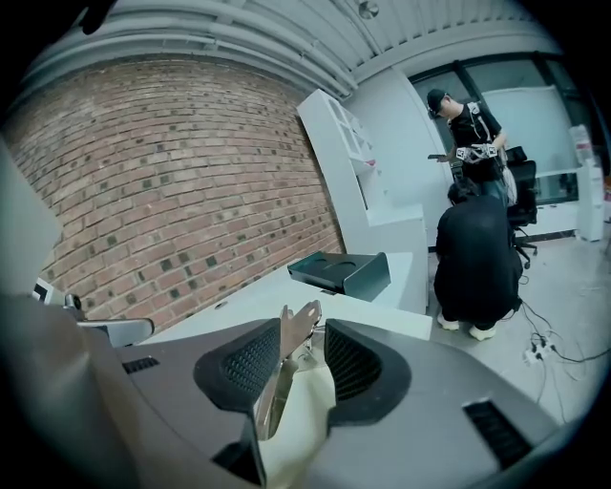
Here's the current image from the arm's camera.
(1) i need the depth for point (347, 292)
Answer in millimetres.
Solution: It's roughly 235 millimetres from the lens.
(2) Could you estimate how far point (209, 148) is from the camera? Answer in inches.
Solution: Roughly 22.5 inches.
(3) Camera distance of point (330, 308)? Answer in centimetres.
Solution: That's 20.8 centimetres.
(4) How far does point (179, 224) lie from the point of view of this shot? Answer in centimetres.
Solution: Maybe 49.0 centimetres.
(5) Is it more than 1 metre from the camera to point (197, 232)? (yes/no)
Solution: No.
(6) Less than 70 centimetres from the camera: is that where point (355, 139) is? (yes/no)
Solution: No.
